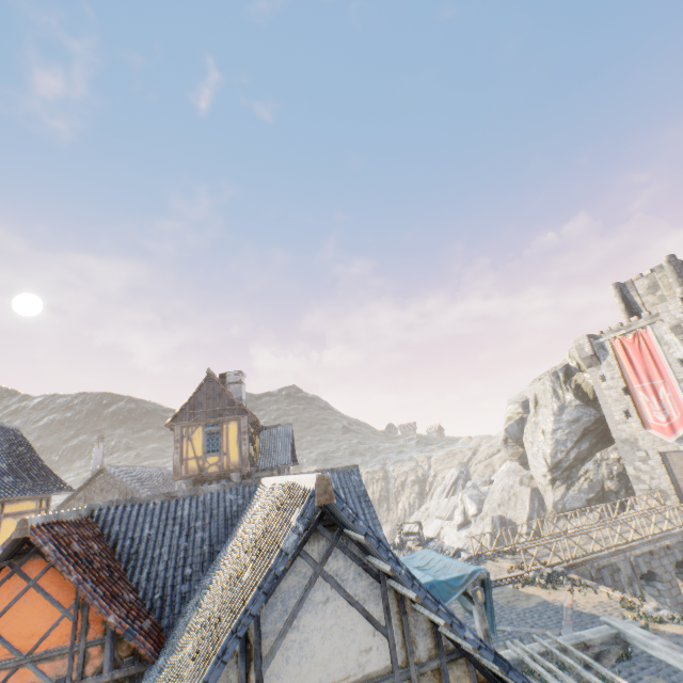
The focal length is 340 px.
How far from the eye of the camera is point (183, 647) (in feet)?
16.4

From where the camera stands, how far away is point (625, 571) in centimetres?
1844

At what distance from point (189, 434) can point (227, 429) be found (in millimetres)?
2139

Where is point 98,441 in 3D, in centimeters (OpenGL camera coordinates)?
(-2288, -940, -3219)

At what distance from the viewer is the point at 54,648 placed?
6.39 metres

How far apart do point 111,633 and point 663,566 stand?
88.9 feet

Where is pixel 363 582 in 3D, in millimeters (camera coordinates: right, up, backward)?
(281, -3094, -4391)

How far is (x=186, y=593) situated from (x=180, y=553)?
100 cm

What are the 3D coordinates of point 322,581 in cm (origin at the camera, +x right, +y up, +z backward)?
(-23, -299, -427)

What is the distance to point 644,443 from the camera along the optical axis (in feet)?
92.2

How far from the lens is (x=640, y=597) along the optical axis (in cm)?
1320

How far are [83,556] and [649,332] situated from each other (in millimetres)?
36769

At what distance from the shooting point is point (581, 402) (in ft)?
112

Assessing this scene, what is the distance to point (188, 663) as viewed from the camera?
4004mm

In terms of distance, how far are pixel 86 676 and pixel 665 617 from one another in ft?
56.7

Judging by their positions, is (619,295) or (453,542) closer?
(619,295)

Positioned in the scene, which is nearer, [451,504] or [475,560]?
[475,560]

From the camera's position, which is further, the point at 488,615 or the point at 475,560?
the point at 475,560

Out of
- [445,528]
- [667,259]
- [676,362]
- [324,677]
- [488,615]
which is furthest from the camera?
[445,528]

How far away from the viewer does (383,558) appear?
388 centimetres

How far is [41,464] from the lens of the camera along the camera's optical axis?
47.6 ft

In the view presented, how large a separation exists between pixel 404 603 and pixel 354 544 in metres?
0.97

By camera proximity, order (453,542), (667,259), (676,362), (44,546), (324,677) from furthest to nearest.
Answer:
1. (453,542)
2. (667,259)
3. (676,362)
4. (44,546)
5. (324,677)
